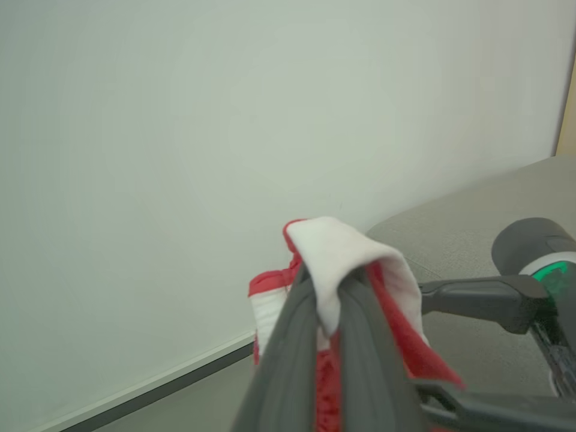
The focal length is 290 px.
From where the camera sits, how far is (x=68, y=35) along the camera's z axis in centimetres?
47.3

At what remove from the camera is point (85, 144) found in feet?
1.71

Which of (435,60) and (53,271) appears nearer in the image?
(53,271)

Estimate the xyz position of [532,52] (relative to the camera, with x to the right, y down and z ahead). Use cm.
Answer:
(92.3, -62.9, 96.4)

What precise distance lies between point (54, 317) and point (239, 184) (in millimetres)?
426

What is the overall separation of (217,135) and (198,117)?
4.6cm

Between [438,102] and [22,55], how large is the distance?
94.0cm

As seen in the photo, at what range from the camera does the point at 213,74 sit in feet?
1.88

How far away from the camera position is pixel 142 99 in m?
0.54

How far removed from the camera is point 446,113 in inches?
33.92

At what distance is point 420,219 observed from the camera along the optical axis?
67.4 cm

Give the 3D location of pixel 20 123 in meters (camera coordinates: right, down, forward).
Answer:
(-0.406, -0.141, 0.478)

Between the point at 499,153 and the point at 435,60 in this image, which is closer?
the point at 435,60

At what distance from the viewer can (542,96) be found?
1.07m

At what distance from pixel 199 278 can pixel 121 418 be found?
0.37m

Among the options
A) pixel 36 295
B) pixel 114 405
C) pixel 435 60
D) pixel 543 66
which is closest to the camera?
pixel 36 295

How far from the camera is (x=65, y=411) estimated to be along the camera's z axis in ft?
2.01

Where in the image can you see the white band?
[338,252]
